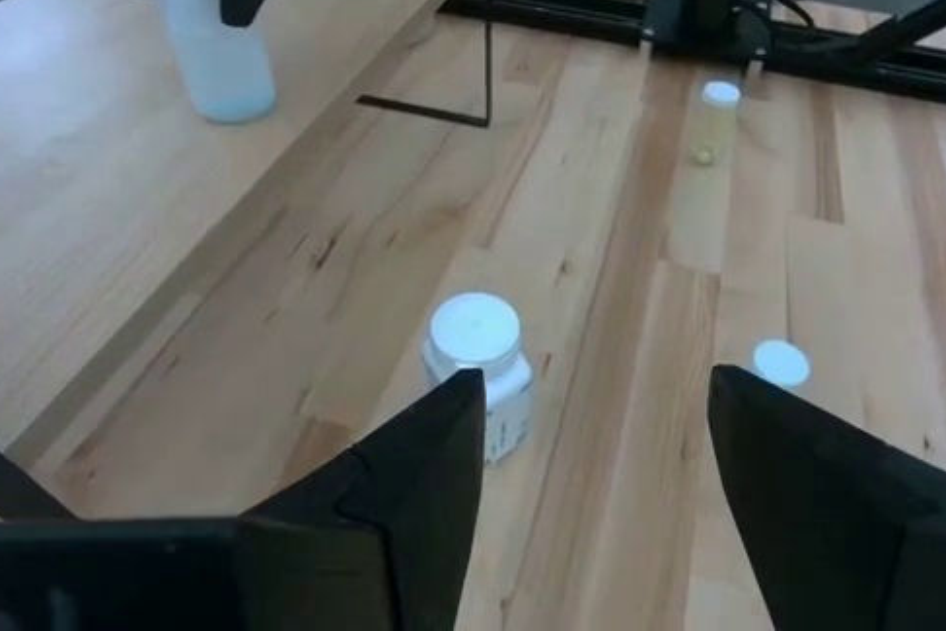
[INFO] the white bottle at pixel (475, 322) distance from fingertips: 17 cm.
